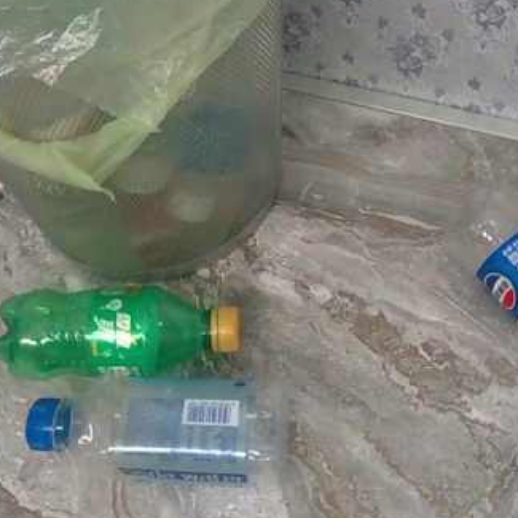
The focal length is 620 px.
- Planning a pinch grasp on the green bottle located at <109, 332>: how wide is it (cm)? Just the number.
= 5.3
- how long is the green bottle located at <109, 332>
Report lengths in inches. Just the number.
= 6.1
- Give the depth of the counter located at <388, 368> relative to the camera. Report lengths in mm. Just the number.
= 424
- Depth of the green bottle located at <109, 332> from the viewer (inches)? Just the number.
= 15.5
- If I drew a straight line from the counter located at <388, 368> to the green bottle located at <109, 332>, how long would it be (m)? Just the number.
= 0.189
